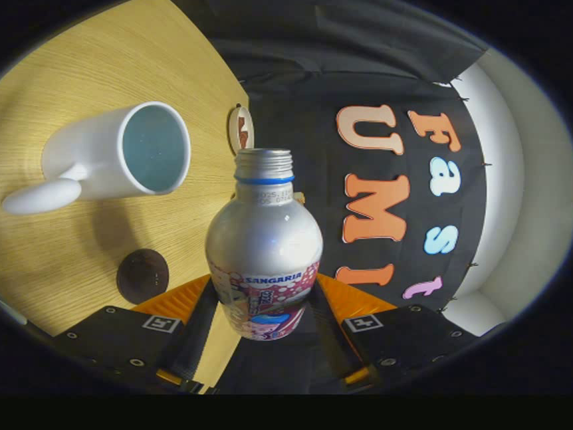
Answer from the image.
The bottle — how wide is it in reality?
About 6.2 centimetres, judging by the image.
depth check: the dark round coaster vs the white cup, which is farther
I think the dark round coaster.
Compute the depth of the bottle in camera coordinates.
9.8 centimetres.
